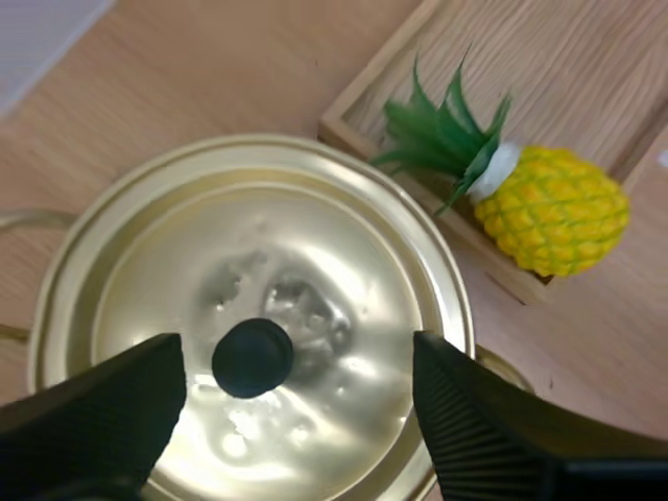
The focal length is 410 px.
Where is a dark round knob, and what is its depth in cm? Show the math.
Pixel: (254, 357)
Edges: (223, 389), (282, 330)
Size in pixels = sqrt((282 - 223)^2 + (389 - 330)^2) = 83 px
True size: about 2.8 cm
Distance from the camera = focal length * true size / size in pixels = 410 * 2.8 / 83 = 13.8 cm
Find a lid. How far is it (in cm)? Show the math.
Pixel: (228, 232)
Edges: (37, 315), (470, 320)
Size in pixels = sqrt((470 - 37)^2 + (320 - 315)^2) = 433 px
True size: about 16.8 cm
Distance from the camera = focal length * true size / size in pixels = 410 * 16.8 / 433 = 15.9 cm
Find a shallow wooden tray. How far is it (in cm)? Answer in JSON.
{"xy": [582, 65], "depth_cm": 24.9}
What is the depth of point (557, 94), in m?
0.25
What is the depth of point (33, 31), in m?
0.23
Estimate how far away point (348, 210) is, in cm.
16.9
